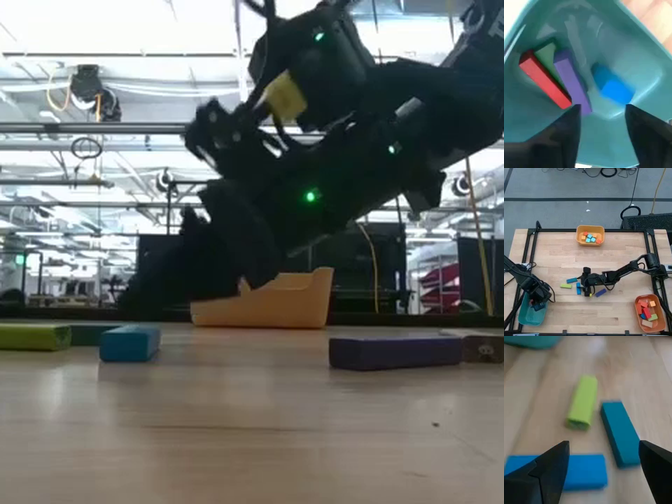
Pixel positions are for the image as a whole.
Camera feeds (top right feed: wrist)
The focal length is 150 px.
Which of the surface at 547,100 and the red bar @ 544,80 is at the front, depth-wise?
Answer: the red bar @ 544,80
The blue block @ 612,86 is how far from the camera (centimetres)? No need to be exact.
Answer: 19 centimetres
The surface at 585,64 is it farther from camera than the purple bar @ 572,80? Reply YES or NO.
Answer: YES
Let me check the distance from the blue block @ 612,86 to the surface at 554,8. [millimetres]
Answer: 108 millimetres
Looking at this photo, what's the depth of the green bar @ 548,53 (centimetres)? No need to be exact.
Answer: 15 centimetres
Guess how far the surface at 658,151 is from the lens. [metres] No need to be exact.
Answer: 0.06 metres
